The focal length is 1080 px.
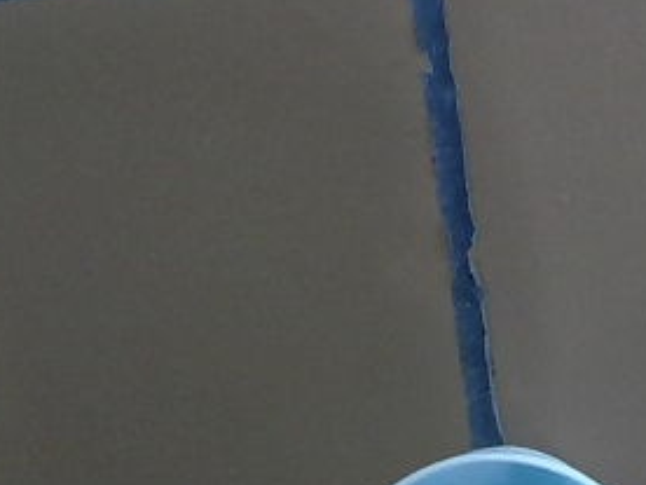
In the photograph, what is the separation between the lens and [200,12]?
33.5 cm

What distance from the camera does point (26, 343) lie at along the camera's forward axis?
0.34 meters

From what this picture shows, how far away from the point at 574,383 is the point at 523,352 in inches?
0.68

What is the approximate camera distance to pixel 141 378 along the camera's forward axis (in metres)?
0.33

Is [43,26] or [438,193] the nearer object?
[438,193]

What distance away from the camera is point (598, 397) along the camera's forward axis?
0.31 meters

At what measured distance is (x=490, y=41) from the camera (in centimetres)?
31.7

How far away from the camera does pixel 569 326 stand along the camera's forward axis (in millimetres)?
309

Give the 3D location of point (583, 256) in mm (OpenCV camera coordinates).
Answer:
(76, 4, 309)

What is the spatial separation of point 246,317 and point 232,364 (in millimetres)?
14

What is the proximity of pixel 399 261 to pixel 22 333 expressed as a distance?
0.376 feet

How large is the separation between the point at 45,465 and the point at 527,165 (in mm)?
167

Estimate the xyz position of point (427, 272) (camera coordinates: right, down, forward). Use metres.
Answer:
(0.030, 0.009, 0.318)

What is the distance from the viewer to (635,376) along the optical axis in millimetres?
305

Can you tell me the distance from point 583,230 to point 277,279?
0.301 ft

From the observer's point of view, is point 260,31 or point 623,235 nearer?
point 623,235

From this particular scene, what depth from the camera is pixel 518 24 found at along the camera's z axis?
12.41 inches

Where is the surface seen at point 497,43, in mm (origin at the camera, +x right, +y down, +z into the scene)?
(51, -59, 316)

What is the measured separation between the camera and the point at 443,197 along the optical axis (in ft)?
1.04

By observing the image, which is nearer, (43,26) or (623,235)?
(623,235)

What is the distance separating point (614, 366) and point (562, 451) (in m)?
0.03
